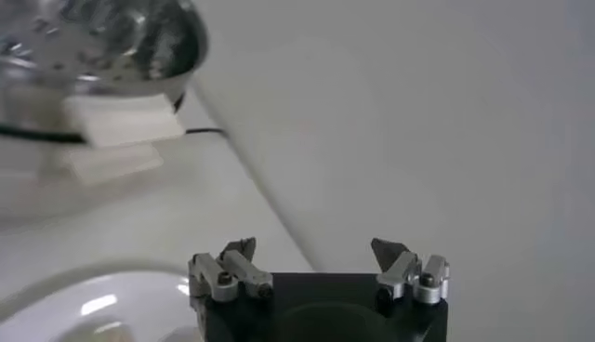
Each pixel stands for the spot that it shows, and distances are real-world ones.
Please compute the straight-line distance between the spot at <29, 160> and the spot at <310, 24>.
44.0 cm.

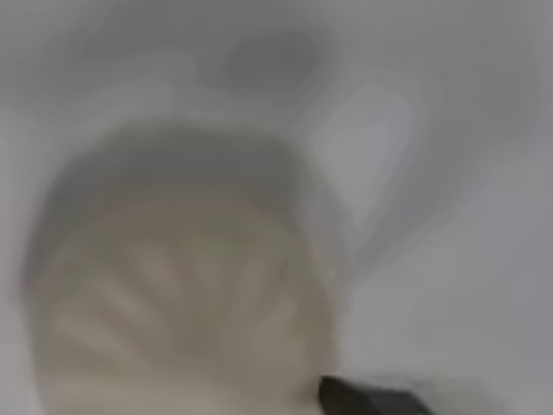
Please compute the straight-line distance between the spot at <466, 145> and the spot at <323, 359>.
7.2 cm.

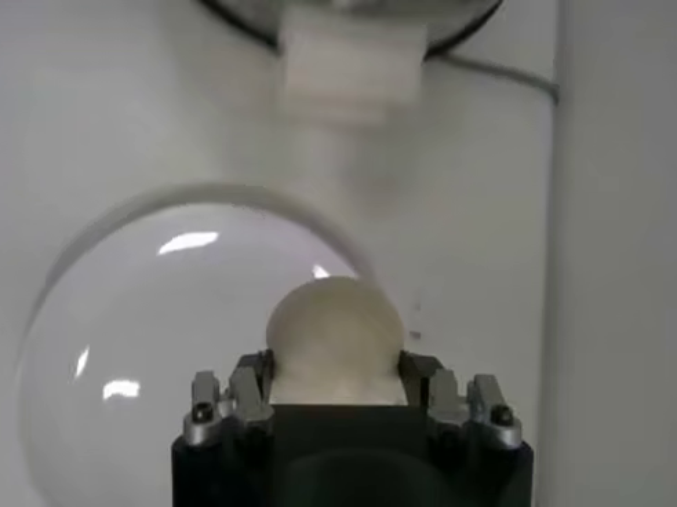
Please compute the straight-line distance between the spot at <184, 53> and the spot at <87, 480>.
37.9 cm.

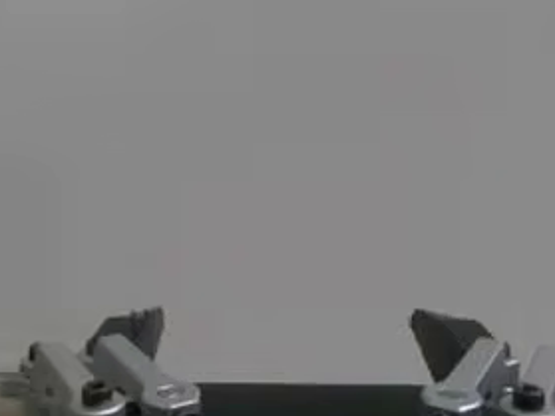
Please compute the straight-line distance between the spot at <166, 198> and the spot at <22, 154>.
16.9 cm.

